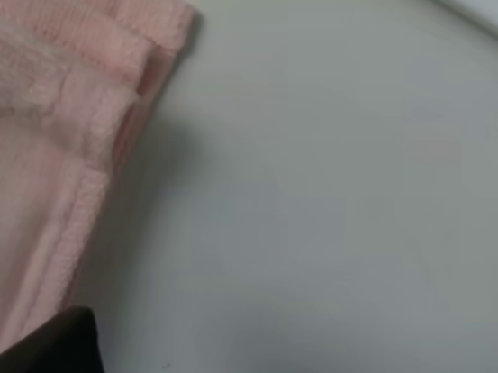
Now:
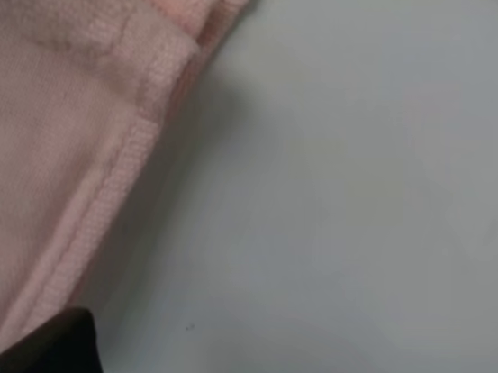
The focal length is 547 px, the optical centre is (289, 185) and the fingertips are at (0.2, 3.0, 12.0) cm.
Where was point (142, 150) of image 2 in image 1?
[95, 201]
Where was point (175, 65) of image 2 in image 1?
[114, 116]
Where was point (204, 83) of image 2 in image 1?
[152, 125]
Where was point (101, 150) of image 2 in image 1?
[55, 205]
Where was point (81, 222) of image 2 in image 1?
[44, 276]
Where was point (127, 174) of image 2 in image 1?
[83, 225]
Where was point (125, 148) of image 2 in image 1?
[78, 200]
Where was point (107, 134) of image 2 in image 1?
[59, 189]
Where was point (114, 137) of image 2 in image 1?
[67, 191]
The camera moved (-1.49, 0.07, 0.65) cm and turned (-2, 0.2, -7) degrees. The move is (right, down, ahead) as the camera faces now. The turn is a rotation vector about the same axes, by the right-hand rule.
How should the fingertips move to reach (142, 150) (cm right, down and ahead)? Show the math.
In image 1: (95, 201)
Lens distortion: small
Corrected for the turn = (95, 201) rotated by (2, -0.2, 7) degrees = (93, 158)
Parallax in x = 93 − 142 = -49 px
Pixels from centre = 93 − 289 = -196 px
Depth = (focal length × move right − pixels from centre × move ahead) / parallax = (547 × (-1.49) − (-196) × 0.65) / (-49) = (-815.03 − (-127.4)) / (-49) = -687.63 / (-49) = 14.0 cm
Right of the camera = (x − centre x) × depth / focal length = (142 − 289) × 14.0 / 547 = -3.8 cm
Down from the camera = (y − centre y) × depth / focal length = (150 − 185) × 14.0 / 547 = -0.9 cm
From the fingertips = (right, down, depth) − fingertips = (-3.8, -0.9, 14.0) − (0.2, 3.0, 12.0) = (-4.0, -3.9, 2.0) cm
Between the fingers? no
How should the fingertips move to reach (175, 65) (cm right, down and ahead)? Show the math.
In image 1: (114, 116)
Lens distortion: small
Corrected for the turn = (114, 116) rotated by (2, -0.2, 7) degrees = (122, 75)
Parallax in x = 122 − 175 = -53 px
Pixels from centre = 122 − 289 = -167 px
Depth = (focal length × move right − pixels from centre × move ahead) / parallax = (547 × (-1.49) − (-167) × 0.65) / (-53) = (-815.03 − (-108.55)) / (-53) = -706.48 / (-53) = 13.3 cm
Right of the camera = (x − centre x) × depth / focal length = (175 − 289) × 13.3 / 547 = -2.8 cm
Down from the camera = (y − centre y) × depth / focal length = (65 − 185) × 13.3 / 547 = -2.9 cm
From the fingertips = (right, down, depth) − fingertips = (-2.8, -2.9, 13.3) − (0.2, 3.0, 12.0) = (-3.0, -5.9, 1.3) cm
Between the fingers? no
